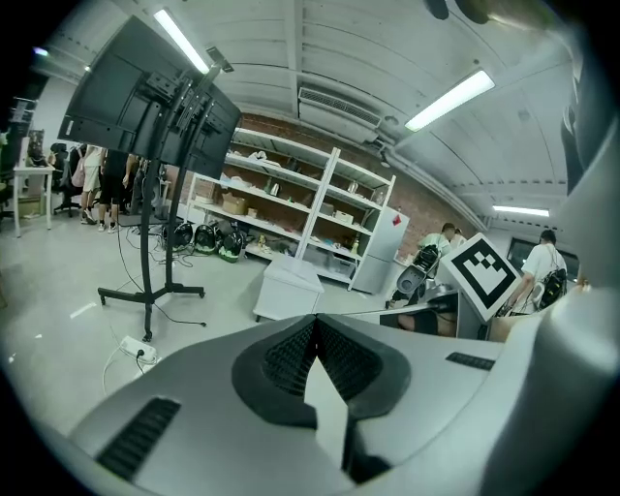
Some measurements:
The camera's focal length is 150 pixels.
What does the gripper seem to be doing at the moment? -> Holding a thin, pale, flat piece
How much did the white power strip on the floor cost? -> I can't tell its price from the photo.
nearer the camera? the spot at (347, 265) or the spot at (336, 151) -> the spot at (336, 151)
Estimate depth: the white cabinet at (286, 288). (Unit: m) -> The white cabinet at (286, 288) sits about 1.13 meters away.
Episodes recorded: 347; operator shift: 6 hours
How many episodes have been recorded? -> 347 episodes
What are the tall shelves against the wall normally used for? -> Storing things
